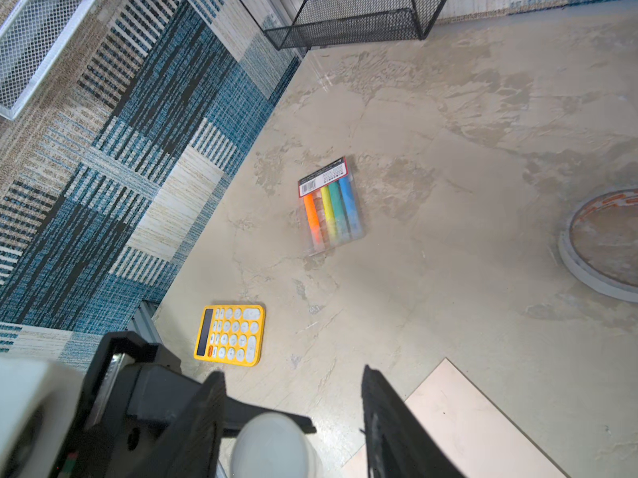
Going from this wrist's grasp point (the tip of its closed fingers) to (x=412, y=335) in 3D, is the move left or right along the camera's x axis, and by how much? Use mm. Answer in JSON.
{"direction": "right", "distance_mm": 112}

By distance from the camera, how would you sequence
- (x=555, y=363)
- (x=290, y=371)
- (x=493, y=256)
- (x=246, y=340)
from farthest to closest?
1. (x=246, y=340)
2. (x=290, y=371)
3. (x=493, y=256)
4. (x=555, y=363)

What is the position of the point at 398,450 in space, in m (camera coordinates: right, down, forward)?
(0.019, 0.048, 0.068)

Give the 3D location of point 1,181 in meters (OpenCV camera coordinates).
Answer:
(-0.525, -0.089, 0.397)

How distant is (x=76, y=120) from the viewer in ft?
1.435

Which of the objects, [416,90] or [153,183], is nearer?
[416,90]

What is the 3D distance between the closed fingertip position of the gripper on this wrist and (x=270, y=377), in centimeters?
32.5

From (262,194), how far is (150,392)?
454 mm

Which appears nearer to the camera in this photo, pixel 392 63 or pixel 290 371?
pixel 290 371

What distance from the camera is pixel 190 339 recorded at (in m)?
0.492

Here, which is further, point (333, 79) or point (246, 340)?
point (333, 79)

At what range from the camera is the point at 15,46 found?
33.3 centimetres

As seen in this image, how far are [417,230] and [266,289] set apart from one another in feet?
0.806

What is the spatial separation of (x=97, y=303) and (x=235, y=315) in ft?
1.240

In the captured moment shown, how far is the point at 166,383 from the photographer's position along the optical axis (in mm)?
116

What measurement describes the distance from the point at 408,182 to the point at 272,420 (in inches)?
13.77

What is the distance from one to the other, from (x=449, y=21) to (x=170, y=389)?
1.942ft

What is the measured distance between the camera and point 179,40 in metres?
0.506

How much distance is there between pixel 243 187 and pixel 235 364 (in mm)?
339

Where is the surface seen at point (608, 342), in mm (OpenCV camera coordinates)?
(234, 79, 243)

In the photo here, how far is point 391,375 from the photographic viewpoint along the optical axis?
0.310 m

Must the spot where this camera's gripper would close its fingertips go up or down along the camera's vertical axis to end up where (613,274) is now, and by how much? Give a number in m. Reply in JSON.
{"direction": "up", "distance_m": 0.021}

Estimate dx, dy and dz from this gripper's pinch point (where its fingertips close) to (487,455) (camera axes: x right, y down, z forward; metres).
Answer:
(0.155, 0.127, 0.156)

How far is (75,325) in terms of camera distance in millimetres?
545

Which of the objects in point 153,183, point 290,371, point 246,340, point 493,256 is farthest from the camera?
point 153,183

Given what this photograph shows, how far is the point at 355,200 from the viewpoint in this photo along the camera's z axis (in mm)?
413

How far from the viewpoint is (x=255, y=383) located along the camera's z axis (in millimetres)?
390
